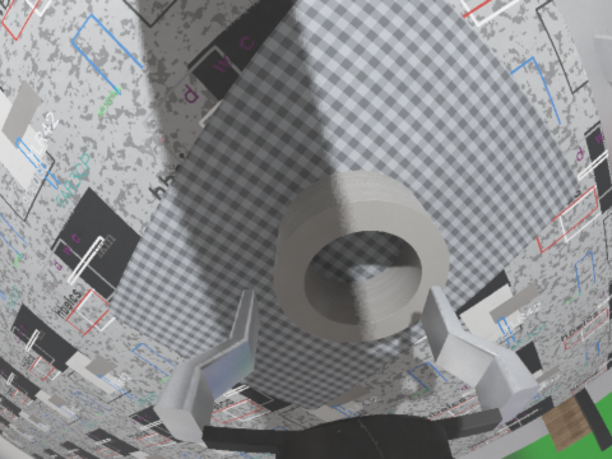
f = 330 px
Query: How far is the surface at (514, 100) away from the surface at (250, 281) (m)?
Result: About 0.244 m apart.
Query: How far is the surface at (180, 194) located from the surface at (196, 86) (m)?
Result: Roughly 0.078 m in a straight line.
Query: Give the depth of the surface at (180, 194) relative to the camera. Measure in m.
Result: About 0.226 m.
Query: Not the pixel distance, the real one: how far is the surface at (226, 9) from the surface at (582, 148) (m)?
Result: Roughly 0.289 m in a straight line.
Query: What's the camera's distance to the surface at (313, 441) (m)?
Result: 0.077 m, roughly.
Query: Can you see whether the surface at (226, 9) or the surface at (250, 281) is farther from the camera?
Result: That would be the surface at (250, 281).
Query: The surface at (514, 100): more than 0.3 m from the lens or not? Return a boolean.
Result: False
